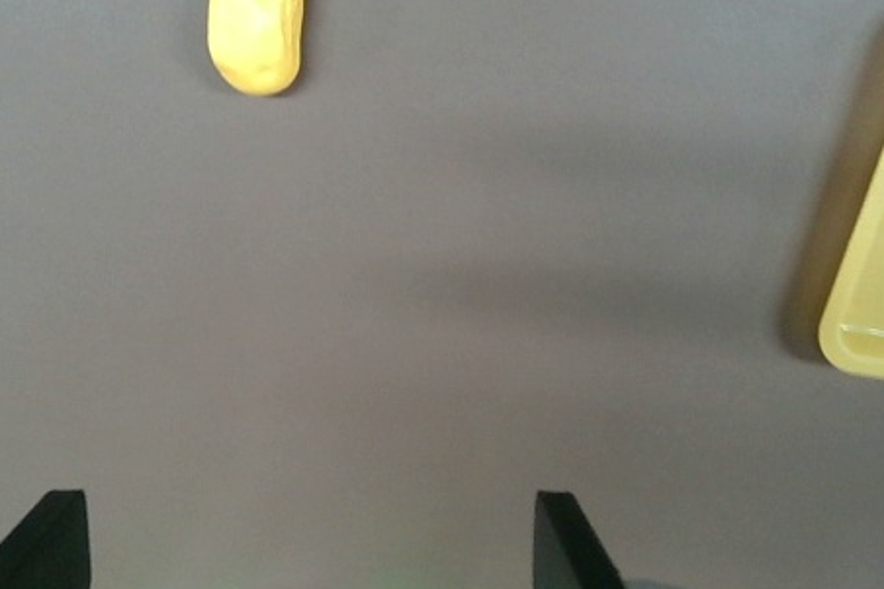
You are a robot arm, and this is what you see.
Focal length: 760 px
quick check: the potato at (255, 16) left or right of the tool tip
left
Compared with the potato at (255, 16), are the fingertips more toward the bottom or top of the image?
bottom
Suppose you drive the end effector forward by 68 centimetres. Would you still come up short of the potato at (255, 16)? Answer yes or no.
no
